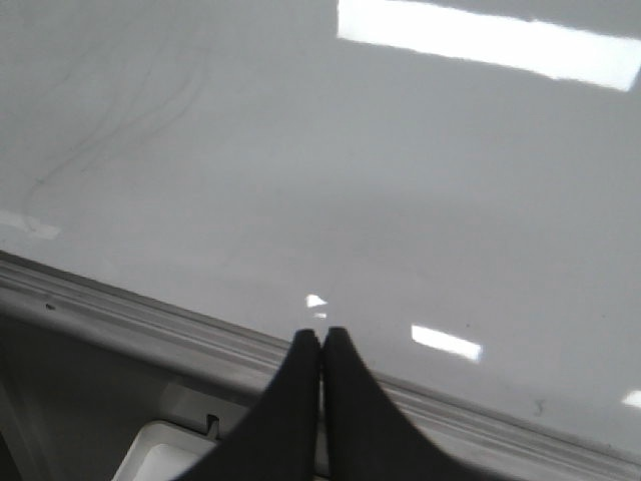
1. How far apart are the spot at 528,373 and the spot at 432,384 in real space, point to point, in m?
0.033 metres
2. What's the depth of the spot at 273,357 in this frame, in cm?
16.6 centimetres
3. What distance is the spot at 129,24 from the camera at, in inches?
7.3 inches
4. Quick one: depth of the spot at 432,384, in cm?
17.1 centimetres
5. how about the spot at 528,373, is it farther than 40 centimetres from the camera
no
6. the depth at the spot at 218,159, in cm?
18.1 centimetres
